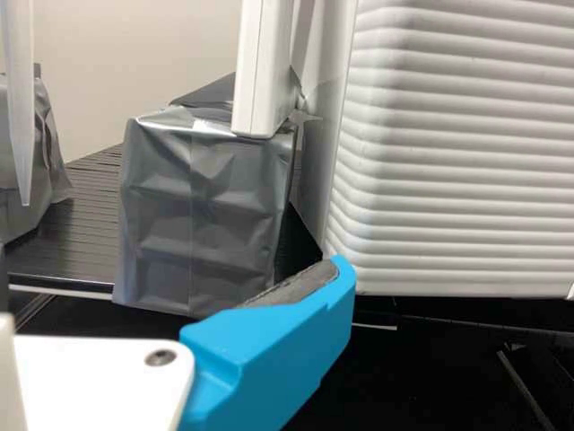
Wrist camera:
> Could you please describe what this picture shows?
A blue and white gripper reaches towards a shiny grey wrapped block beside a large white object, with another grey wrapped item at the left edge and a pale wall behind.
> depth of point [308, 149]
10.5 inches
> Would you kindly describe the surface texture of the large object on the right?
Rounded horizontal ridges
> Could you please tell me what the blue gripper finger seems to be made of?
It seems to be made of hard plastic, with a dark grey pad on its tip.
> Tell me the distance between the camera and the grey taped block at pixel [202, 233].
8.2 inches
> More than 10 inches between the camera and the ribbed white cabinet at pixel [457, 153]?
No
